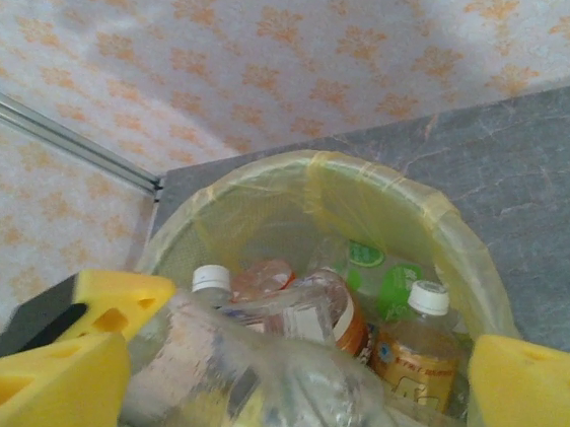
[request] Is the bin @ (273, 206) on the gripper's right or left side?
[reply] Left for the bin @ (273, 206).
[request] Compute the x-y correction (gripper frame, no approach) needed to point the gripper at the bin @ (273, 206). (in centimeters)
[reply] To center the bin @ (273, 206) on the tool axis, the gripper moves 2.1 centimeters to the left and 6.5 centimeters down.
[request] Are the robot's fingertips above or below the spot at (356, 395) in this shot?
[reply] In the shot, the robot's fingertips are above the spot at (356, 395).
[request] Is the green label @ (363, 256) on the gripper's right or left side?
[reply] Right for the green label @ (363, 256).
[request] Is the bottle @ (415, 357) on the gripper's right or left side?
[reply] Right for the bottle @ (415, 357).
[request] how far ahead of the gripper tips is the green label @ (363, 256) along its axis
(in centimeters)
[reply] Approximately 22.9 centimeters.
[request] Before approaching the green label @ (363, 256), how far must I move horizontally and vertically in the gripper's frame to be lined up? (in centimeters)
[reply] It's 5.7 centimeters to the right and 12.5 centimeters down in the gripper's frame.
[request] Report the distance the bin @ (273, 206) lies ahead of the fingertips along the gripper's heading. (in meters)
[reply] Looks like 0.208 meters.
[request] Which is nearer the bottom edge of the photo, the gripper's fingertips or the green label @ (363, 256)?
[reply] The gripper's fingertips are nearer the bottom of the photo than the green label @ (363, 256).
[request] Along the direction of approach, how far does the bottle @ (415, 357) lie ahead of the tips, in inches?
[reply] Something like 5.7 inches.
